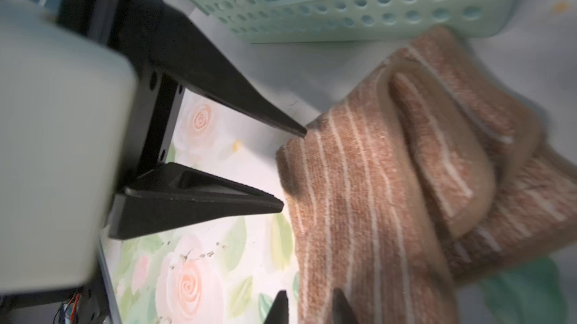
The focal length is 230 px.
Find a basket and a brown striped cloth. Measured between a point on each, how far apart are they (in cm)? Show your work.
Basket: at (288, 1), depth ≈ 15.3 cm
Brown striped cloth: at (431, 192), depth ≈ 10.3 cm
Gap across the image ≈ 13.4 cm
Depth gap = 15.3 − 10.3 = 5.0 cm
Straight-line distance = √(gap across the image² + depth gap²) = √(13.4² + 5.0²) = 14.3 cm
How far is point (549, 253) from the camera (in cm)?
10.0
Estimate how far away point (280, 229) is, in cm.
17.9
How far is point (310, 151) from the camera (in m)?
0.137
